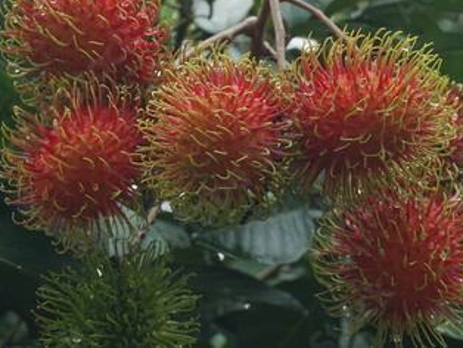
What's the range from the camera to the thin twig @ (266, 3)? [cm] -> 45.2 cm
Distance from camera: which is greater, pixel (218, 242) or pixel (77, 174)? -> pixel (218, 242)
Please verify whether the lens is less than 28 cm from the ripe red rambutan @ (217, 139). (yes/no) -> no
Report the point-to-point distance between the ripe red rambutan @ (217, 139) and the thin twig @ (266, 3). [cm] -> 7.7 cm
